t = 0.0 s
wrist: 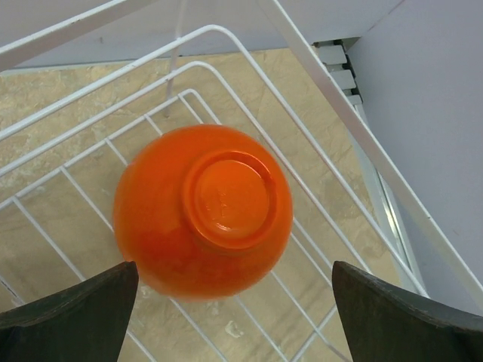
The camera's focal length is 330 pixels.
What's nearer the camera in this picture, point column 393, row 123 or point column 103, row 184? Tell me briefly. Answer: I'd say point column 103, row 184.
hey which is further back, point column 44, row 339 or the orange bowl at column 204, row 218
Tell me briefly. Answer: I think the orange bowl at column 204, row 218.
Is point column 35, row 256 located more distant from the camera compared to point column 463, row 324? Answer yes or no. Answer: yes
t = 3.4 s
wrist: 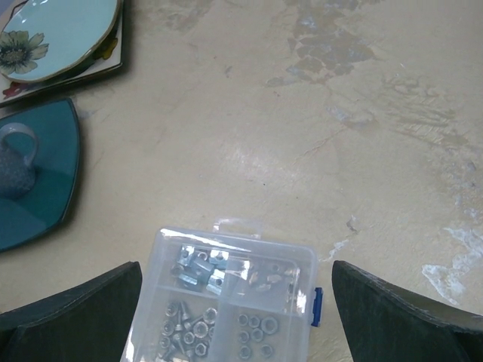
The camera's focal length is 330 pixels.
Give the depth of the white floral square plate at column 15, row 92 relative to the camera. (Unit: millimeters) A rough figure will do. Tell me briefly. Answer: About 445 mm.
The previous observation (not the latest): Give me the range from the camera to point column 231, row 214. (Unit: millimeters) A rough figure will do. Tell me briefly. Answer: 148 mm, roughly.
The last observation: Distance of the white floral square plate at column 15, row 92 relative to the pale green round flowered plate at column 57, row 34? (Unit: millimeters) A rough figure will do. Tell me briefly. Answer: Close to 107 mm.
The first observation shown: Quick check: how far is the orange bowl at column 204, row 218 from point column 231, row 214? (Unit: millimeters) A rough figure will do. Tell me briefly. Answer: Approximately 13 mm.
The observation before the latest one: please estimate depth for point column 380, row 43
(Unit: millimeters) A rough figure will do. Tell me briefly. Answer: 344 mm or so.
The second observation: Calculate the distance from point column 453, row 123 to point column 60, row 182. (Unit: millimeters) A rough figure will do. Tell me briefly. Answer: ~399 mm
